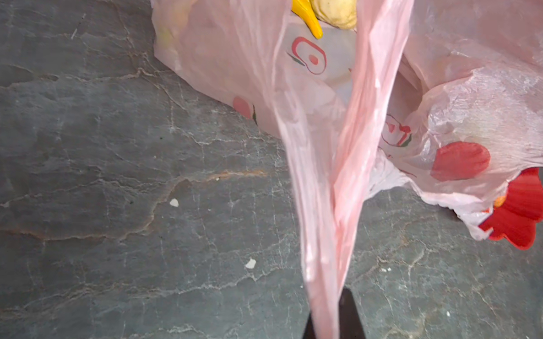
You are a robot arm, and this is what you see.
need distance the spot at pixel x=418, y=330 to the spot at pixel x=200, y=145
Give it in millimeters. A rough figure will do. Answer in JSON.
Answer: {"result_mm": 295}
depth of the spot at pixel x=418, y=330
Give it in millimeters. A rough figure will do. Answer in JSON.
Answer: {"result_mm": 336}
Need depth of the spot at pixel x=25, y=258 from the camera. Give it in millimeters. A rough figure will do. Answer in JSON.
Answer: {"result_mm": 236}
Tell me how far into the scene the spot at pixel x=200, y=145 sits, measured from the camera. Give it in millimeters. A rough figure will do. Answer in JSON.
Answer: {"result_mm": 291}
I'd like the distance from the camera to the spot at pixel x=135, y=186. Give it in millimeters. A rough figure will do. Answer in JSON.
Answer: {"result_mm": 267}
